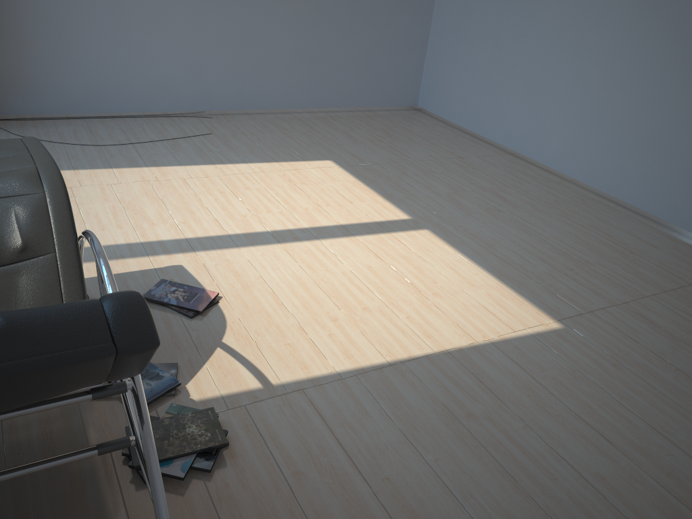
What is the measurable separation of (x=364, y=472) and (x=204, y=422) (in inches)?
23.4

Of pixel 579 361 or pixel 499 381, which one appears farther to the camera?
pixel 579 361

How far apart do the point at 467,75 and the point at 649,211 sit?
2.44 m

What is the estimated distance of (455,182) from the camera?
4.92 metres

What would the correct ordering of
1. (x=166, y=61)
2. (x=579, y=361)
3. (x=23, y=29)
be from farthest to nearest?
1. (x=166, y=61)
2. (x=23, y=29)
3. (x=579, y=361)

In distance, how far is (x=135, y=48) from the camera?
5247 millimetres

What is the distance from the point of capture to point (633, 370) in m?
2.83

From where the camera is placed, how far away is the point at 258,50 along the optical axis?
5.79 m

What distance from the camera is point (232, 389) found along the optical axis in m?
2.39

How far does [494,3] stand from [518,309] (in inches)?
148

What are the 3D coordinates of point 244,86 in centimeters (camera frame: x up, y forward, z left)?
(170, 588, 100)

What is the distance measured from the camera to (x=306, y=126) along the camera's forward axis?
5.86m

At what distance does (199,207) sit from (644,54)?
3.47m

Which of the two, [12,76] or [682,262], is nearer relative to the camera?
[682,262]

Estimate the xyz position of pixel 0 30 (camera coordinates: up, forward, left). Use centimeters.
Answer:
(180, 471, 272)

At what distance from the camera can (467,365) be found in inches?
107

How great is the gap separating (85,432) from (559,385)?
195 centimetres

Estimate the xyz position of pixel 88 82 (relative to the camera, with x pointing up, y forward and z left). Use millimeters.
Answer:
(1536, 5189, 2227)

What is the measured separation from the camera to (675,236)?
441 cm

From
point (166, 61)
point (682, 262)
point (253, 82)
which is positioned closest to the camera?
point (682, 262)

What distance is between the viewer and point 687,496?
2167 millimetres

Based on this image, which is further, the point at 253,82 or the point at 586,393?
the point at 253,82

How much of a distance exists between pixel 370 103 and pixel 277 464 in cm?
524
